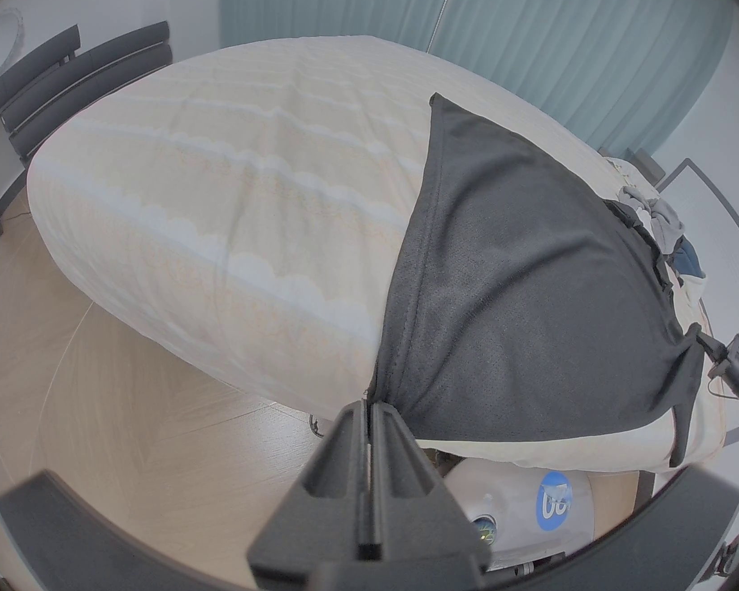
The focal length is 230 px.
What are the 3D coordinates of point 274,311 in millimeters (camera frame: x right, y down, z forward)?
(-48, 8, 112)

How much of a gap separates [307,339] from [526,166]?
0.937 feet

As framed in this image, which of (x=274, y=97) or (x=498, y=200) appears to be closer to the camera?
(x=498, y=200)

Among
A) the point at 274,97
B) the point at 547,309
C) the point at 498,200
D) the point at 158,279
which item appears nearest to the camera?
the point at 158,279

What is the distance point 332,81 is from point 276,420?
2.017 ft

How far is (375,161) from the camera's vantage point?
17.5 centimetres

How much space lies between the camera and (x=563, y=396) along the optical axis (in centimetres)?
11.0

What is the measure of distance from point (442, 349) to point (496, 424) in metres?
0.052

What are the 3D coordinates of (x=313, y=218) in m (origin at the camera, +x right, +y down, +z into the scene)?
(-0.033, -0.046, 0.133)

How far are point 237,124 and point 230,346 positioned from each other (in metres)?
0.193

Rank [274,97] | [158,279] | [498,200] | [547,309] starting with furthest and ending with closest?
1. [274,97]
2. [498,200]
3. [547,309]
4. [158,279]

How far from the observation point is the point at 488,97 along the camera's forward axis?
471 millimetres

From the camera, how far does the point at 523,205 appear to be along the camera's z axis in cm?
17.2

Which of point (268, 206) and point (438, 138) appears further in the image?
point (438, 138)

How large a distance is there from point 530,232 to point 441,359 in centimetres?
13.0

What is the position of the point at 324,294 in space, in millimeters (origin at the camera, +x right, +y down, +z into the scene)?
(-23, -1, 116)

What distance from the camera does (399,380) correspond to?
0.336 ft

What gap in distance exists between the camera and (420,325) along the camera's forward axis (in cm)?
11.4

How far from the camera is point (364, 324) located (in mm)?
115

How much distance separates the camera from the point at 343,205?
0.468 ft

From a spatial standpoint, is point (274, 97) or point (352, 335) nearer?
point (352, 335)

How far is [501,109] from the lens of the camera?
0.431m

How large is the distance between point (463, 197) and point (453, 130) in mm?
125
